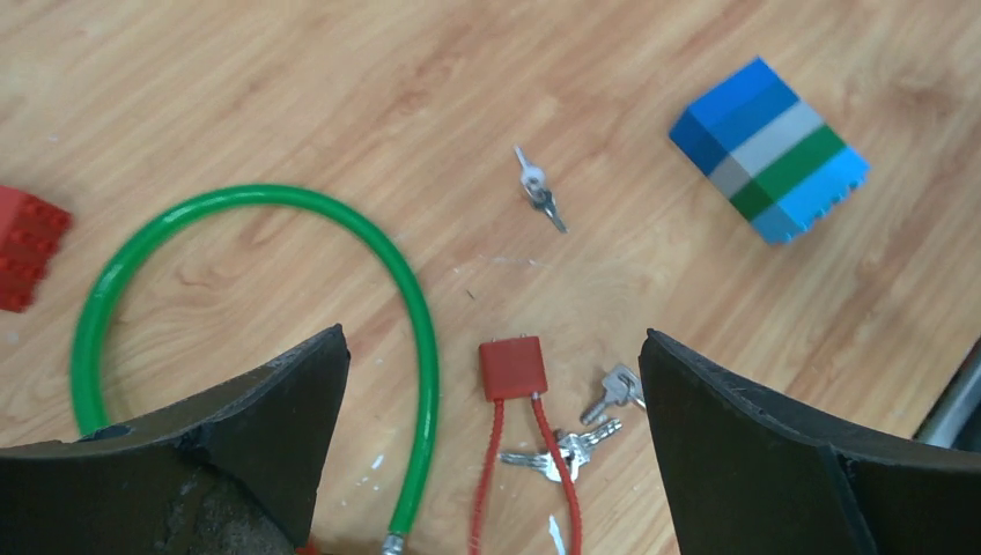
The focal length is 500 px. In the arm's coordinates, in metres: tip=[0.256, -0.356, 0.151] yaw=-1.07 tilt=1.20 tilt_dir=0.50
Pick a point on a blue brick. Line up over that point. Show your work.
Blue brick: pixel (754, 78)
Where the gripper would land: (491, 386)
Offset right in the image ~ 0.159 m
Offset up in the image ~ 0.186 m
Image right, in the arm's axes = (cos(yaw), sin(yaw)) = (cos(-1.07), sin(-1.07)) = (0.480, -0.877)
Image up, in the arm's axes = (-sin(yaw), cos(yaw)) = (0.877, 0.480)
Move = offset right * image right + offset up * image up = 0.159 * (0.480, -0.877) + 0.186 * (0.877, 0.480) = (0.239, -0.050) m
Goal = tip + move = (0.256, -0.356) + (0.239, -0.050) = (0.495, -0.406) m
Length of the move = sqrt(0.239**2 + (-0.050)**2) = 0.244 m
Lined up before the move (within 0.02 m)? 0.244 >= 0.02, so no
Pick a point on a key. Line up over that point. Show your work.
Key: pixel (621, 384)
Where the gripper would land: (491, 386)
Offset right in the image ~ 0.069 m
Offset up in the image ~ 0.001 m
Image right, in the arm's axes = (cos(yaw), sin(yaw)) = (cos(-1.07), sin(-1.07)) = (0.480, -0.877)
Image up, in the arm's axes = (-sin(yaw), cos(yaw)) = (0.877, 0.480)
Move = offset right * image right + offset up * image up = 0.069 * (0.480, -0.877) + 0.001 * (0.877, 0.480) = (0.034, -0.060) m
Goal = tip + move = (0.256, -0.356) + (0.034, -0.060) = (0.290, -0.416) m
Length of the move = sqrt(0.034**2 + (-0.060)**2) = 0.069 m
Lined up before the move (within 0.02 m)? 0.069 >= 0.02, so no
